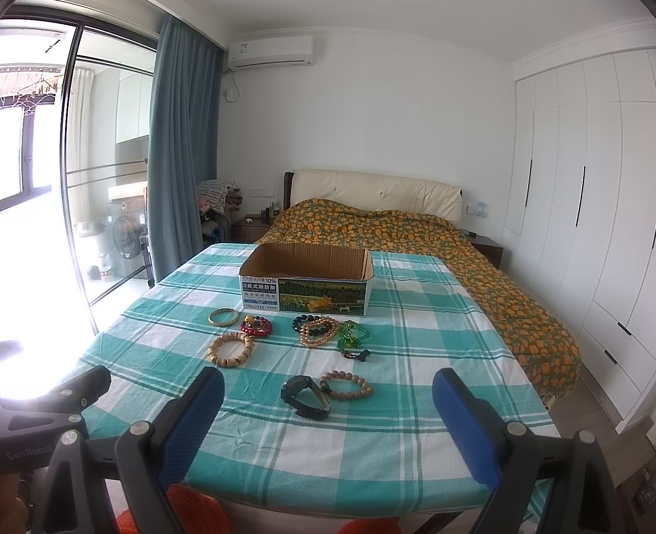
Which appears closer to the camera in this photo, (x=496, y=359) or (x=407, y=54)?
(x=496, y=359)

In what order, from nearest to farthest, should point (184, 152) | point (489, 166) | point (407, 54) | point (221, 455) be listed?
point (221, 455) → point (184, 152) → point (407, 54) → point (489, 166)

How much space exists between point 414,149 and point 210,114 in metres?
2.087

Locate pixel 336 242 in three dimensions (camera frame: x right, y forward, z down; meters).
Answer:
(0.063, 2.110, -0.180)

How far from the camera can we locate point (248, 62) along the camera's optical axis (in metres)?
2.188

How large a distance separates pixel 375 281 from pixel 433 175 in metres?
2.261

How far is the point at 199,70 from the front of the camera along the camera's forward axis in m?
1.926

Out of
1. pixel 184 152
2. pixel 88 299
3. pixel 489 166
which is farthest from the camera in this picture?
pixel 489 166

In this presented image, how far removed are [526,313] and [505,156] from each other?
2.107m

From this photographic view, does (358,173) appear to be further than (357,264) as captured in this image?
Yes

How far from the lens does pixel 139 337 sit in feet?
1.542

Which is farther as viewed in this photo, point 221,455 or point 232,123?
point 232,123

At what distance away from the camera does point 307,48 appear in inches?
83.30

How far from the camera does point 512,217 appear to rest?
2.524 metres

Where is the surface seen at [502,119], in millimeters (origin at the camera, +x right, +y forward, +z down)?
(1853, 2292, -1622)

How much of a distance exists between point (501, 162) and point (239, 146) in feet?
9.143

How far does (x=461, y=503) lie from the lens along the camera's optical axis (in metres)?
0.215

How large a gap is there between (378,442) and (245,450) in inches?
6.66

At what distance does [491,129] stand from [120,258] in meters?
4.095

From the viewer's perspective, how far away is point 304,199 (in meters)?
2.645

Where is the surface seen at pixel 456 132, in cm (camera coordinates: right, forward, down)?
(129.8, 242.5, -138.8)

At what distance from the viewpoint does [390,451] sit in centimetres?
29.2

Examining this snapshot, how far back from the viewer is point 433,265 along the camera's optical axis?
0.938 meters
